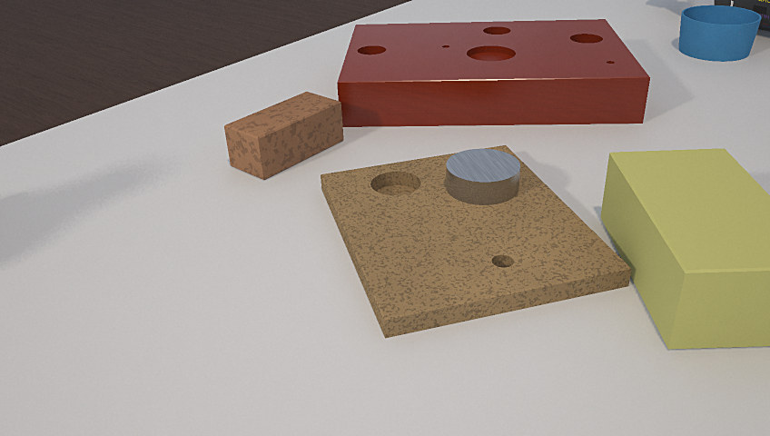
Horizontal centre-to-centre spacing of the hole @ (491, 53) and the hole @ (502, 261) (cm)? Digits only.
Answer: 21.0
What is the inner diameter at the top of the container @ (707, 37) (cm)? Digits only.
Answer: 5.2
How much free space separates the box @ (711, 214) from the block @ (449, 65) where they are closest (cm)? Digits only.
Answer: 10.9
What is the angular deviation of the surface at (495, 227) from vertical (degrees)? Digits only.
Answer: 90
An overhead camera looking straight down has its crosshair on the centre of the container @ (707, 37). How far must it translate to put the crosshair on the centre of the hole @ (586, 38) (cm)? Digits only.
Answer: 12.5
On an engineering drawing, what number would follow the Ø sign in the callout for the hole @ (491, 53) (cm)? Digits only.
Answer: 3.2
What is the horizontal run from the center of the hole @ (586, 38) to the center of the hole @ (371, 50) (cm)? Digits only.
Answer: 14.7
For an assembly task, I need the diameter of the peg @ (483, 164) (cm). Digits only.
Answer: 3.6
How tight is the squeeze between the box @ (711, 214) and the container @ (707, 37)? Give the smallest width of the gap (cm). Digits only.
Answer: 23.1
